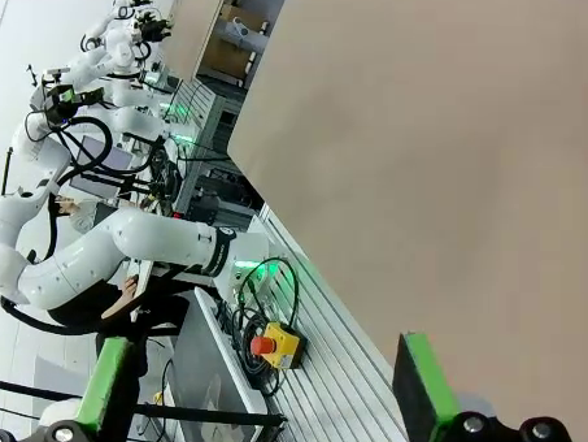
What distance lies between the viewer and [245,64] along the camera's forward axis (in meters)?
4.032

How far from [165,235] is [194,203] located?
1561 millimetres

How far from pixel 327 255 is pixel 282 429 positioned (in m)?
0.448

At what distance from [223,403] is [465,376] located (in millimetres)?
758

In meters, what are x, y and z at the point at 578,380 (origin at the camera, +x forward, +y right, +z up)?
(0.344, 0.251, -0.137)

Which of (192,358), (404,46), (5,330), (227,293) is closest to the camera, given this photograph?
(404,46)

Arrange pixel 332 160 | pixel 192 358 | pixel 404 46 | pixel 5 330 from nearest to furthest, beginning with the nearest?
1. pixel 404 46
2. pixel 332 160
3. pixel 192 358
4. pixel 5 330

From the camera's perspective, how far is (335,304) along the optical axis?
903mm

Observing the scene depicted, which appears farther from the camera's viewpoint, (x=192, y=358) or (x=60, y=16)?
(x=60, y=16)

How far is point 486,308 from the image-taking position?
0.454 meters

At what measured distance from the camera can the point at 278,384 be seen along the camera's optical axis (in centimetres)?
100.5

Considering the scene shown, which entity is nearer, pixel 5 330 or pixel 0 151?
pixel 5 330

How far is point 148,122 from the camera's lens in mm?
2075

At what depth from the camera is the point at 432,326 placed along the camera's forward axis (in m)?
0.511

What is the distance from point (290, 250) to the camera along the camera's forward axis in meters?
1.097

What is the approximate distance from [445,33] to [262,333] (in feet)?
2.521

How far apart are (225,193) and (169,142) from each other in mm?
559

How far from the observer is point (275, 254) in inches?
45.49

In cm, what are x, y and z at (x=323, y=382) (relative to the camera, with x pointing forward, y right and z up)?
(87.3, 6.1, -31.0)

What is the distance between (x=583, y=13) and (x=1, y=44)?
5311mm

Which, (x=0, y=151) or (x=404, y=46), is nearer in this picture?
(x=404, y=46)

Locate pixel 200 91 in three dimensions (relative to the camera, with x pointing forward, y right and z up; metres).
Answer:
(2.298, -0.467, 0.656)

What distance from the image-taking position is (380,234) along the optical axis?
631 millimetres
